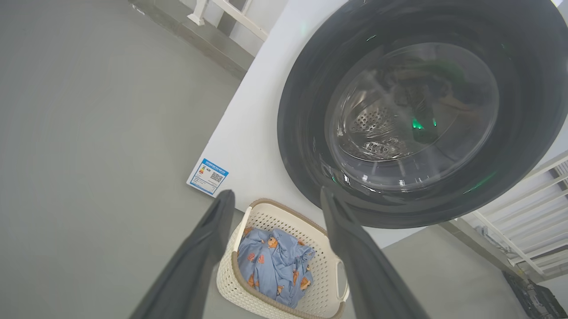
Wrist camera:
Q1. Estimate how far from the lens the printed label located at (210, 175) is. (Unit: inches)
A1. The printed label located at (210, 175) sits about 20.3 inches away.

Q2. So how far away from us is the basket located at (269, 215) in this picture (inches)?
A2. I'd say 21.5 inches.

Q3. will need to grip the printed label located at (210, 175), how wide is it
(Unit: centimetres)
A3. Probably around 6.1 centimetres.

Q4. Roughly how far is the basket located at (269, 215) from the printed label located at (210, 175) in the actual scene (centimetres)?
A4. They're about 17.2 centimetres apart.

